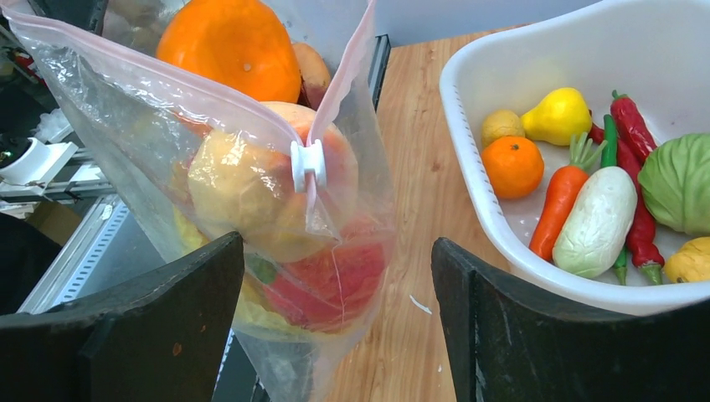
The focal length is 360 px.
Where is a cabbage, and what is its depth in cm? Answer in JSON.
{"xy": [674, 176], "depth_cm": 33.2}
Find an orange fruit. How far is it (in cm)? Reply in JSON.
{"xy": [513, 163], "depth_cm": 40.9}
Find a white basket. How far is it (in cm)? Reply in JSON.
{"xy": [627, 46], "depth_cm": 42.5}
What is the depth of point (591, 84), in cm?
46.8
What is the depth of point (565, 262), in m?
0.356
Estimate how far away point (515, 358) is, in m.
0.073
